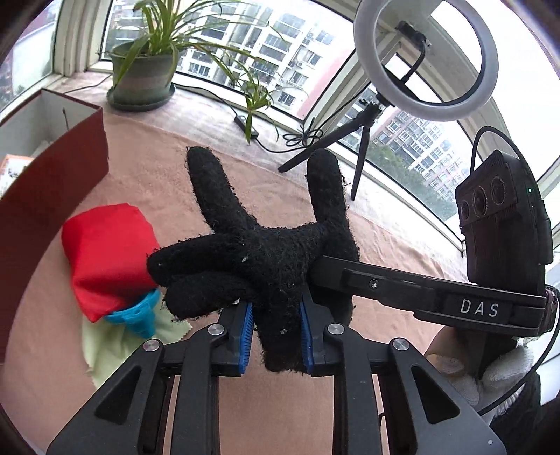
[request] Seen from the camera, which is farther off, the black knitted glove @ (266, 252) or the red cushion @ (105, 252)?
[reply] red cushion
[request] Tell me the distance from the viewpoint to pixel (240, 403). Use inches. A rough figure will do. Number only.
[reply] 7
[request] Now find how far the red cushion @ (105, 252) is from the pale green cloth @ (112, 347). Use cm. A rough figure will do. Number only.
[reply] 9
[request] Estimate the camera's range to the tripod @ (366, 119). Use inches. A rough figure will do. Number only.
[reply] 12
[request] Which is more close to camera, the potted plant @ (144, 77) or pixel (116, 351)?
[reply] pixel (116, 351)
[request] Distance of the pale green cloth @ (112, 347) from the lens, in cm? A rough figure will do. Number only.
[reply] 14
